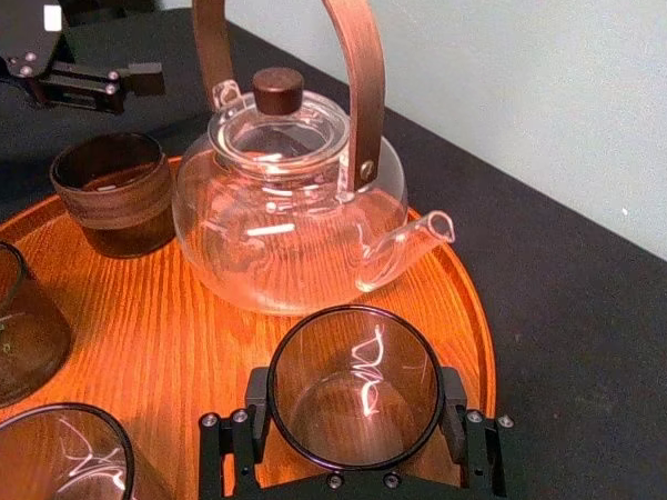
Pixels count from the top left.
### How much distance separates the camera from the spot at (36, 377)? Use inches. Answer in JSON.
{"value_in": 9.0}

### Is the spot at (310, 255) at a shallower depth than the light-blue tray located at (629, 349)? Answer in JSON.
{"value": null}

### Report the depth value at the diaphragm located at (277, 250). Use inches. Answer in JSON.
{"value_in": null}

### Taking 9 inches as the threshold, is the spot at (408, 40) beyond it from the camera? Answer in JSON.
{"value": true}

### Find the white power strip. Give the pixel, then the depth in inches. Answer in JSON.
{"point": null, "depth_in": null}

